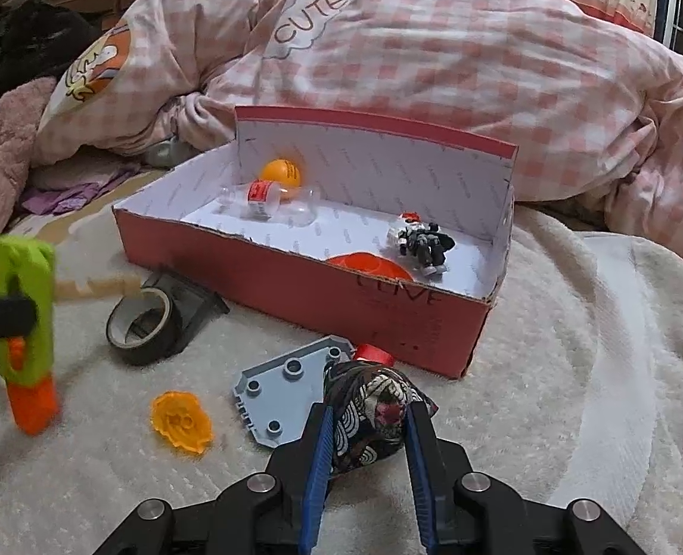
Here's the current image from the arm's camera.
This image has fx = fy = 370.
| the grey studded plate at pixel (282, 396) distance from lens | 170 mm. |
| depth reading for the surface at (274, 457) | 88 mm. |
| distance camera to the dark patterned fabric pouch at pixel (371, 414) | 106 mm. |
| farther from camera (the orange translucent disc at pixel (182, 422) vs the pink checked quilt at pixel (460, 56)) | The pink checked quilt. |
